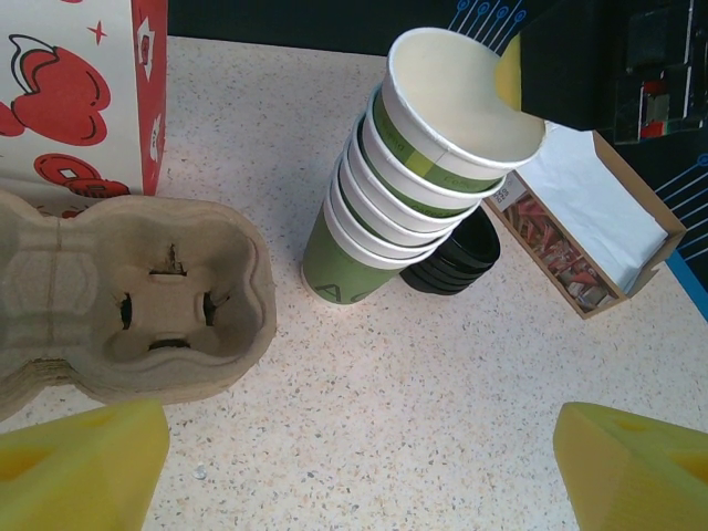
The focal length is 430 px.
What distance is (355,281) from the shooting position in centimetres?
31.0

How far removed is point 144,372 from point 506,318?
1.135 ft

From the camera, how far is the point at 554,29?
0.185 m

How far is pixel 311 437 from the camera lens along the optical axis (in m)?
0.308

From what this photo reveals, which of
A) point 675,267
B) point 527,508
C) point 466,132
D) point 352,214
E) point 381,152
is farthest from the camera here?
point 675,267

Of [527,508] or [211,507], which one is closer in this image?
[211,507]

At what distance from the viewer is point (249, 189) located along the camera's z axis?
0.392 m

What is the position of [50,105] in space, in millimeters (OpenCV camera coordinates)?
(-152, -80, 214)

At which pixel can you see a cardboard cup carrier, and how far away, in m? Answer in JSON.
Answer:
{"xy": [144, 304], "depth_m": 0.249}

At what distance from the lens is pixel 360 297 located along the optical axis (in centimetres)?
34.3

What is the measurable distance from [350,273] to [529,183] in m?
0.310

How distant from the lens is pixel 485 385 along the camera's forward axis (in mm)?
387

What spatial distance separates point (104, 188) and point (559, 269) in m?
0.439

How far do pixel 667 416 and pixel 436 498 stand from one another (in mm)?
304

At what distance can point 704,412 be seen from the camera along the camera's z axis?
0.480 m

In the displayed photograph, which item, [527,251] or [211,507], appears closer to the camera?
[211,507]

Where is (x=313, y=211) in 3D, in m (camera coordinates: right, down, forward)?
(-0.038, -0.050, 0.408)

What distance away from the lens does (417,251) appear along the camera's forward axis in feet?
0.864
